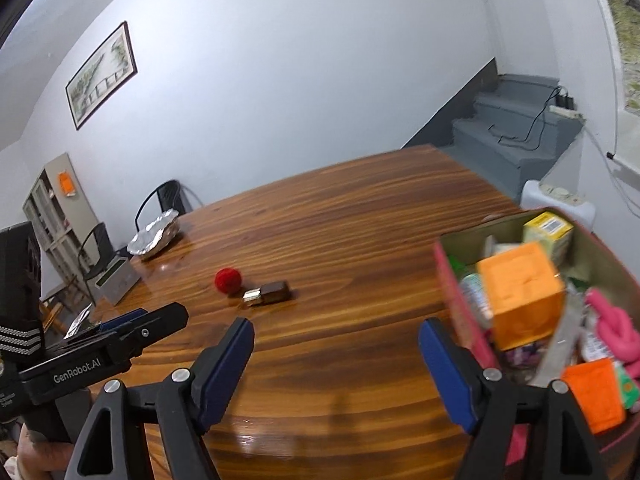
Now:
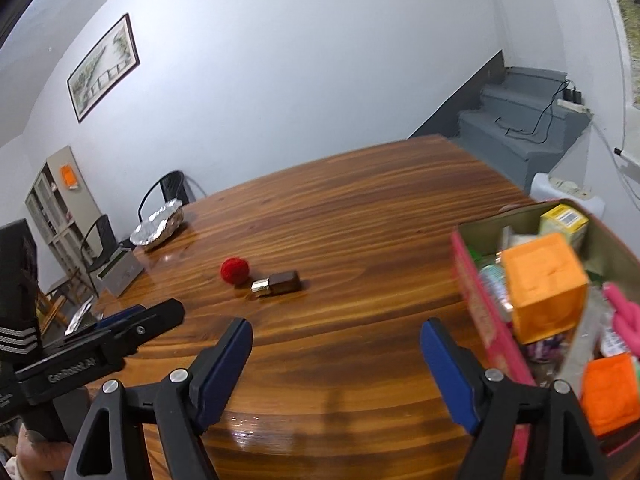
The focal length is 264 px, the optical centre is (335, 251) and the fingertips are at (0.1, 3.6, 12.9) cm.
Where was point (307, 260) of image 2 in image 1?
[299, 271]
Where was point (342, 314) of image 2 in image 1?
[330, 322]
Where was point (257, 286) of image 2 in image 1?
[249, 296]
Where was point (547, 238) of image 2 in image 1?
[525, 247]
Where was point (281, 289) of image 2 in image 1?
[272, 299]
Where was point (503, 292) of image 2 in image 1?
[483, 300]
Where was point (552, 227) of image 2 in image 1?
[534, 235]
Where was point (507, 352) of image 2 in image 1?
[484, 359]
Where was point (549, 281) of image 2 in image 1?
[524, 290]
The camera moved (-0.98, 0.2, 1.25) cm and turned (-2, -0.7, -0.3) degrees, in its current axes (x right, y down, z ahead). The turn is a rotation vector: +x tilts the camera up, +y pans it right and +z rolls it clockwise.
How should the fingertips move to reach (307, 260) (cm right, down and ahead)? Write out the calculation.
Same point in image 1: (299, 271)
Lens distortion: small
Corrected for the turn = (299, 271) rotated by (2, 0.7, 0.3) degrees = (302, 262)
Shift in x = 302 − 307 = -5 px, too small to triangulate
Estimated depth ≈ 36.0 cm
Right of the camera = (x − centre x) × depth / focal length = (307 − 335) × 36.0 / 264 = -3.8 cm
Down from the camera = (y − centre y) × depth / focal length = (260 − 251) × 36.0 / 264 = 1.2 cm
From the fingertips = (right, down, depth) − fingertips = (-3.8, 1.2, 36.0) − (0.1, 3.6, 12.9) = (-3.9, -2.4, 23.1) cm
Between the fingers? no
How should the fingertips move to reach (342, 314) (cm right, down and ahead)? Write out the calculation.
Same point in image 1: (330, 322)
Lens distortion: small
Corrected for the turn = (330, 322) rotated by (2, 0.7, 0.3) degrees = (333, 312)
Shift in x = 333 − 342 = -9 px, too small to triangulate
Estimated depth ≈ 27.0 cm
Right of the camera = (x − centre x) × depth / focal length = (342 − 335) × 27.0 / 264 = 0.7 cm
Down from the camera = (y − centre y) × depth / focal length = (314 − 251) × 27.0 / 264 = 6.4 cm
From the fingertips = (right, down, depth) − fingertips = (0.7, 6.4, 27.0) − (0.1, 3.6, 12.9) = (0.6, 2.8, 14.1) cm
Between the fingers? no
